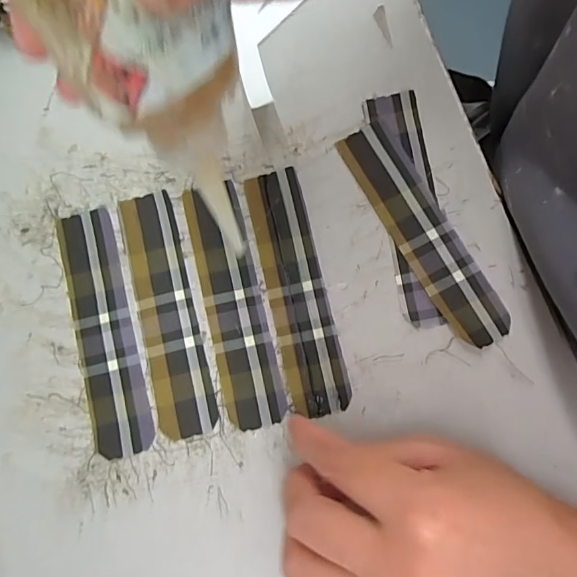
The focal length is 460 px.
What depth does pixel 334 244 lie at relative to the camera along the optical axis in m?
0.267

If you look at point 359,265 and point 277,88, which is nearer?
point 359,265

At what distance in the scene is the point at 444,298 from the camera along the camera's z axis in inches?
9.96

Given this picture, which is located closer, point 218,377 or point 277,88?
point 218,377

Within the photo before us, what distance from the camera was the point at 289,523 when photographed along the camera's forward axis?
0.186 m

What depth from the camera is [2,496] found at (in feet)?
0.802

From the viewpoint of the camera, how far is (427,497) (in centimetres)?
16.9

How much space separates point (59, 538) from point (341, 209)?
0.758 feet

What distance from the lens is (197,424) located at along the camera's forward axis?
0.819 ft

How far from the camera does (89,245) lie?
277 mm

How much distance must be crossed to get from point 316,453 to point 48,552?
0.152 meters

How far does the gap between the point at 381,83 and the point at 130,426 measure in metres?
0.248

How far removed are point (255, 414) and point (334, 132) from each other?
0.172 metres

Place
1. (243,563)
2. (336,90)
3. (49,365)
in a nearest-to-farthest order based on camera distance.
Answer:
1. (243,563)
2. (49,365)
3. (336,90)

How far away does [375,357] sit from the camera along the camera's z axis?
0.251 metres

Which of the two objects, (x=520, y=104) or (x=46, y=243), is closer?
(x=520, y=104)

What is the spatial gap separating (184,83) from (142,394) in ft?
0.553

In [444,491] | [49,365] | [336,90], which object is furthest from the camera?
[336,90]

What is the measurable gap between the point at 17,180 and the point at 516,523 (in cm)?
31.7

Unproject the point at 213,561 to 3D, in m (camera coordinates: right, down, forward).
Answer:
(-0.037, 0.137, 0.230)

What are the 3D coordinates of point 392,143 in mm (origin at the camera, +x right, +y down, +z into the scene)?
(62, -86, 276)

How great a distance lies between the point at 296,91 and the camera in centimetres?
29.0

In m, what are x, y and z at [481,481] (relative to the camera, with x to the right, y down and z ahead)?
(0.079, 0.078, 0.185)
